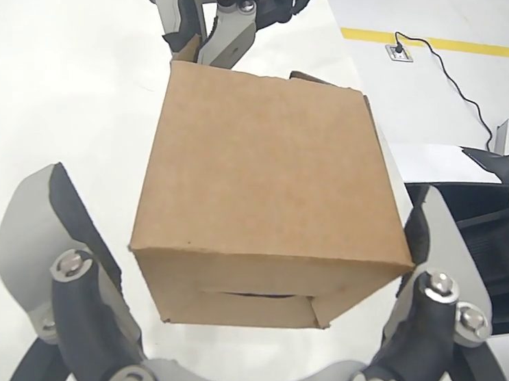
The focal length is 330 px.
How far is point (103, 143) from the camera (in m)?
0.34
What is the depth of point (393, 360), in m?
0.07
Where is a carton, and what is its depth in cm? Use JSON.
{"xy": [269, 170], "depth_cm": 9.7}
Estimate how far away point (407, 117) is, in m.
1.39
